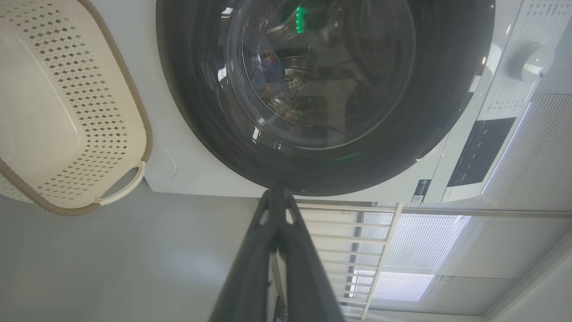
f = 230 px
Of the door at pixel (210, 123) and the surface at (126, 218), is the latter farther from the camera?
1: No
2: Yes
2: Yes
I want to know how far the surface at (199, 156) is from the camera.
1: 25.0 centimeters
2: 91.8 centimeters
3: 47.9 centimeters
3: 47.9 centimeters
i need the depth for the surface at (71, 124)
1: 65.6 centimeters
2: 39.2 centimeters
2: 39.2 centimeters
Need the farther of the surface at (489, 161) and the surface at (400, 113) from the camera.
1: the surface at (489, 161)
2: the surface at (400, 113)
1: the surface at (489, 161)
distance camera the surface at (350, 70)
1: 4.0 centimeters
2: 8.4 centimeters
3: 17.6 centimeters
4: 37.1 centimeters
4: 37.1 centimeters
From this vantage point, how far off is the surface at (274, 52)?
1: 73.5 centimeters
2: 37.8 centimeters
2: 37.8 centimeters
